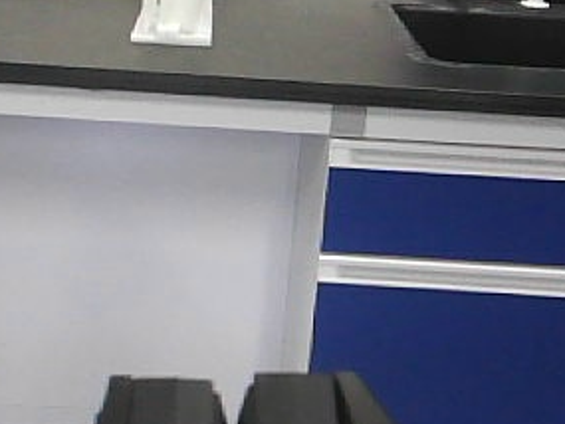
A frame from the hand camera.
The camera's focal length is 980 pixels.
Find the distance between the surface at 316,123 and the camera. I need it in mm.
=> approx. 1097 mm
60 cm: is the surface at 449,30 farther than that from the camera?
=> yes
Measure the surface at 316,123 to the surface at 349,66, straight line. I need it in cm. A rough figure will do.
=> approx. 10 cm
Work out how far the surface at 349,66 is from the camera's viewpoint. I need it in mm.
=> approx. 1152 mm
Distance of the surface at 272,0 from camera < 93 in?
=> yes
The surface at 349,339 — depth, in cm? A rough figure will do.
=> approx. 120 cm
